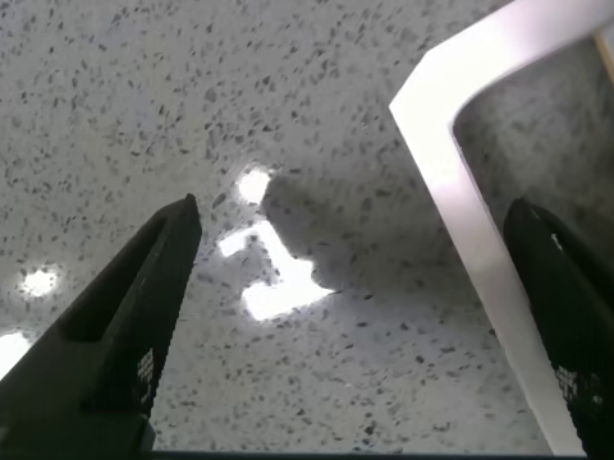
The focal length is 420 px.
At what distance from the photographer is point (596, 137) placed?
125 mm

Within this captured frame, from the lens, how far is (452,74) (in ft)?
0.32

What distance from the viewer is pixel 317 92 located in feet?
0.47

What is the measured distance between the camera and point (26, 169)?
180 mm

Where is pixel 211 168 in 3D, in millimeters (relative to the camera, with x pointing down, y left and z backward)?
(-23, 36, -159)

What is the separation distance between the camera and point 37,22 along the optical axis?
6.52 inches

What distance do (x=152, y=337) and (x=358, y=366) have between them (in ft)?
0.29

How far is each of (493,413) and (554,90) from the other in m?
0.11

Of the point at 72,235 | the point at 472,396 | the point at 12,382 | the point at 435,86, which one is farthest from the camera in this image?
the point at 72,235

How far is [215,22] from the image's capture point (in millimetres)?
148

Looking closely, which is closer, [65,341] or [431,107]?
[65,341]

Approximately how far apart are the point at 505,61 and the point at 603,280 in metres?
0.05

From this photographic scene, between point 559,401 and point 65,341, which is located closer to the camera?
point 65,341

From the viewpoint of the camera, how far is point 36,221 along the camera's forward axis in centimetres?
18.4

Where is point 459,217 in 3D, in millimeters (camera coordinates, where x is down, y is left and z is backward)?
(-3, -39, -106)

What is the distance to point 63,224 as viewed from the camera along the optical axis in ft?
0.59

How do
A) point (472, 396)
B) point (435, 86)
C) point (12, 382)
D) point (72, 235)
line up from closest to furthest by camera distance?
point (12, 382), point (435, 86), point (472, 396), point (72, 235)

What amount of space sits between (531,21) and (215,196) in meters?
0.12

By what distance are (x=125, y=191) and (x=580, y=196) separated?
16.6 centimetres

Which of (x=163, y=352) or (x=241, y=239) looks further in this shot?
(x=241, y=239)

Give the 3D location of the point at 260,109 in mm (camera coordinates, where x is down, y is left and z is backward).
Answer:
(-43, 17, -150)

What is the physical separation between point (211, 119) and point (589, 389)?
0.456 feet

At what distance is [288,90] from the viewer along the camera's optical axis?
14.6 cm
